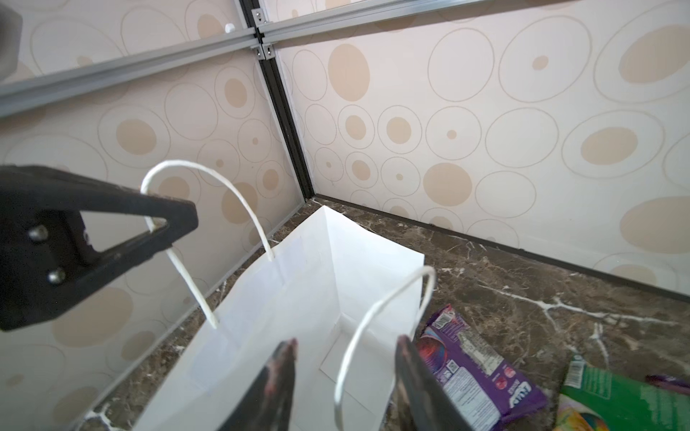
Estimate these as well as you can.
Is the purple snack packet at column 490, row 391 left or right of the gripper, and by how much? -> Right: 8 inches
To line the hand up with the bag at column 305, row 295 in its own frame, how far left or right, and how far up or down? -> Left: 2 inches, down: 5 inches
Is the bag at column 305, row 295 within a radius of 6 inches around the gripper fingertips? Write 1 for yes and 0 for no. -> 0
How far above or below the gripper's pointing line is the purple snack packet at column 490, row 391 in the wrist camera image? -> Down: 10 inches
